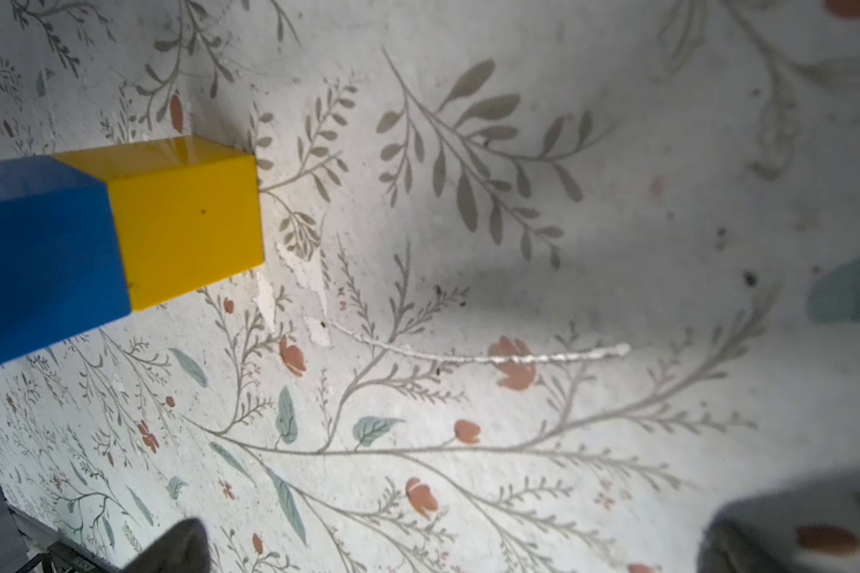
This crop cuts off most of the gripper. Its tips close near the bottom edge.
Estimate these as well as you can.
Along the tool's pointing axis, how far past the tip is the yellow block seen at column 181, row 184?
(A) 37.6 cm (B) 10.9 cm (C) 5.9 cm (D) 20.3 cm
C
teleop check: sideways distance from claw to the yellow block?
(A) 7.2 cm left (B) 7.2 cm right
A
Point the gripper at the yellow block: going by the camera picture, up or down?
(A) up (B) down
A
